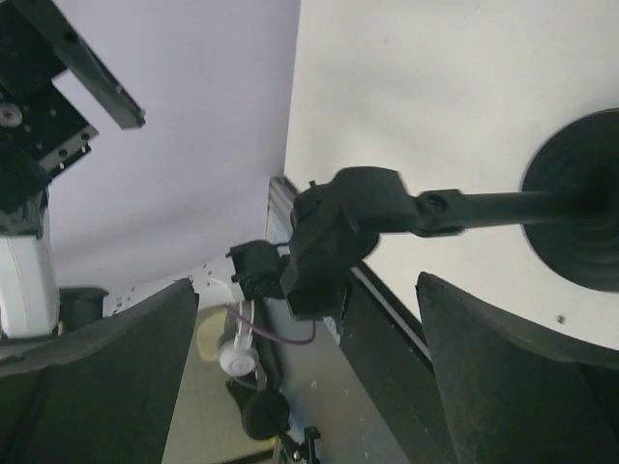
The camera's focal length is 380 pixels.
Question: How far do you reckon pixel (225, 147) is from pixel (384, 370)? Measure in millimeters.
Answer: Estimated: 563 millimeters.

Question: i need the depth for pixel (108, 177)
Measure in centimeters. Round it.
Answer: Its depth is about 75 centimeters.

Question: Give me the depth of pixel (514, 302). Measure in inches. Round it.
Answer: Estimated at 12 inches.

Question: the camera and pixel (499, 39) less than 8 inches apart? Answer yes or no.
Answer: no

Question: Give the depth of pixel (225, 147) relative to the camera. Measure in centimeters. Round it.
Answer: About 81 centimeters from the camera.

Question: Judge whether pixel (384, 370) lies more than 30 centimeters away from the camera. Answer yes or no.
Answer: yes

